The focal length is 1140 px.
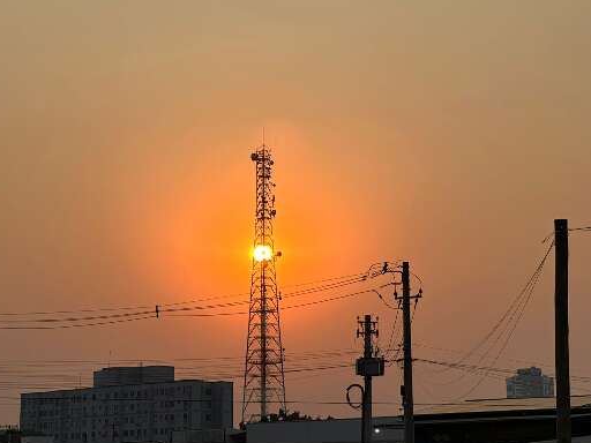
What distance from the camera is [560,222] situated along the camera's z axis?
36293 mm

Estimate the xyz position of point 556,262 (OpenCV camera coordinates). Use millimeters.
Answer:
(8289, 1297, 36376)

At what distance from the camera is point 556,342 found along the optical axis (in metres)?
35.9

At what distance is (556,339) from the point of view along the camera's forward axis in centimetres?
3595

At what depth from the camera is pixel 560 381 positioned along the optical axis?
35313 millimetres

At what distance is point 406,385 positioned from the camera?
55245mm

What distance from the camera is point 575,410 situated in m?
78.7

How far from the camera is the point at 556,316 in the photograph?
36187mm

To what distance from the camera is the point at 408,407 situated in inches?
2124

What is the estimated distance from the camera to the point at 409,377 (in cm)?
5549
